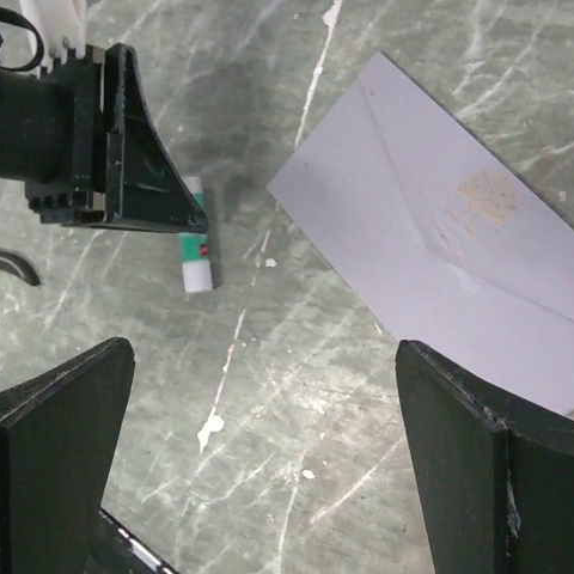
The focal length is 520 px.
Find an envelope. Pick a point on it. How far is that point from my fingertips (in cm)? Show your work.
Where the fingertips would meet: at (264, 350), depth ≈ 14.9 cm
Envelope: at (477, 275), depth ≈ 28.5 cm
Forward = object depth − fingertip depth = 28.5 − 14.9 = 13.6 cm
Right of the fingertips ≈ 11.2 cm
Down from the fingertips ≈ -2.4 cm
Straight-line distance = √(forward² + right² + down²) = √(13.6² + 11.2² + (-2.4)²) = 17.8 cm
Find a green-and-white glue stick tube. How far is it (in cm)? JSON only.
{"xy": [195, 262], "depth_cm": 36.3}
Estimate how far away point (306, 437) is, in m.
0.343
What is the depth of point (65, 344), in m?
0.462
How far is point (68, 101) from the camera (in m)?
0.275
